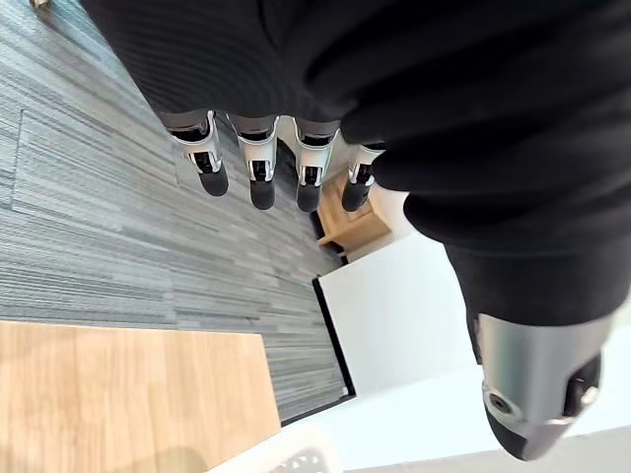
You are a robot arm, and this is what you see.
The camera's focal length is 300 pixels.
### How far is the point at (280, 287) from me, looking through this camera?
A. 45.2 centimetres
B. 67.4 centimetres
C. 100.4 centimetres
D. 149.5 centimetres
D

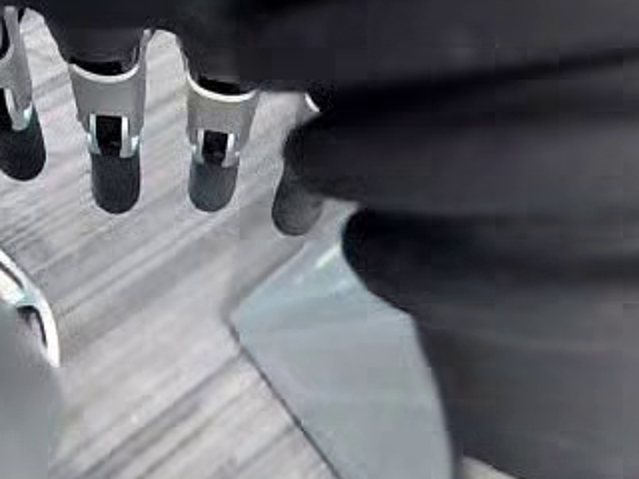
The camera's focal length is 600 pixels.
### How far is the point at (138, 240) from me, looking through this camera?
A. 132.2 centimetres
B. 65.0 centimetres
B

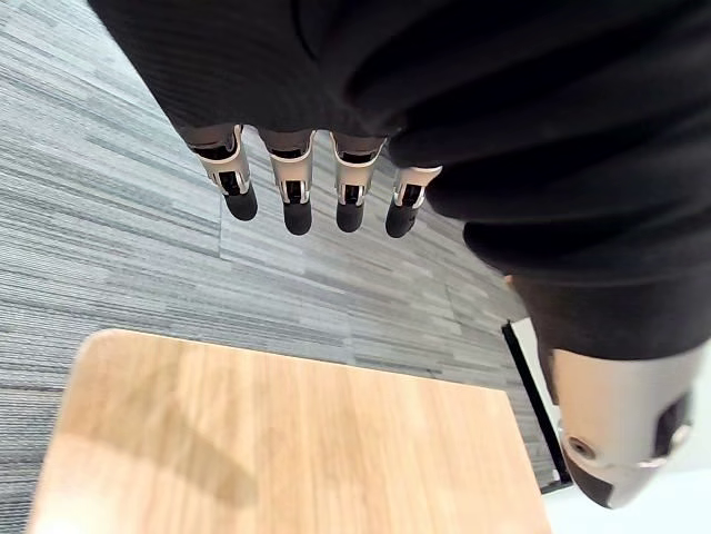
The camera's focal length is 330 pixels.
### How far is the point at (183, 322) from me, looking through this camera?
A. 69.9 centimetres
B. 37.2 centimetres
A

